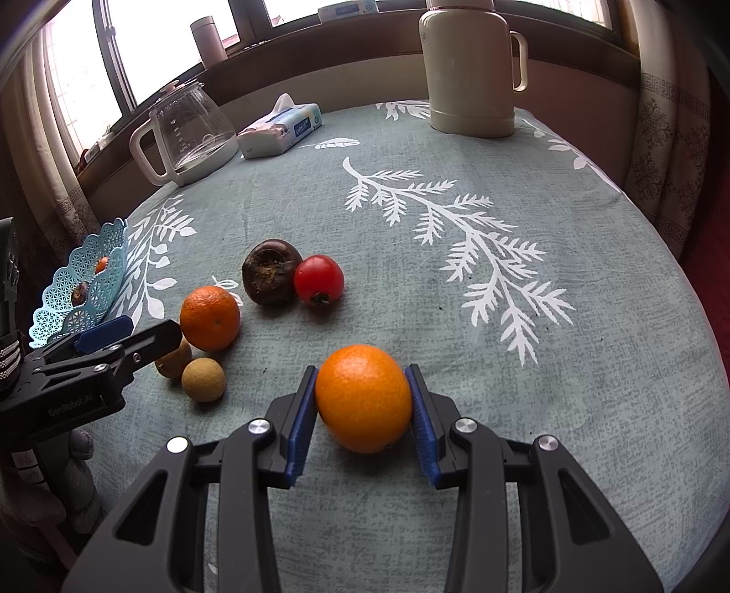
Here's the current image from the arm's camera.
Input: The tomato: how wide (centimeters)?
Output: 2.9
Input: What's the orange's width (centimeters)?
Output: 3.4
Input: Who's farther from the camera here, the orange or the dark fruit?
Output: dark fruit
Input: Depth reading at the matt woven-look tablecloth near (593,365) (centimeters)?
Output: 10.2
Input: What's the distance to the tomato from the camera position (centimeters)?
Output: 15.2
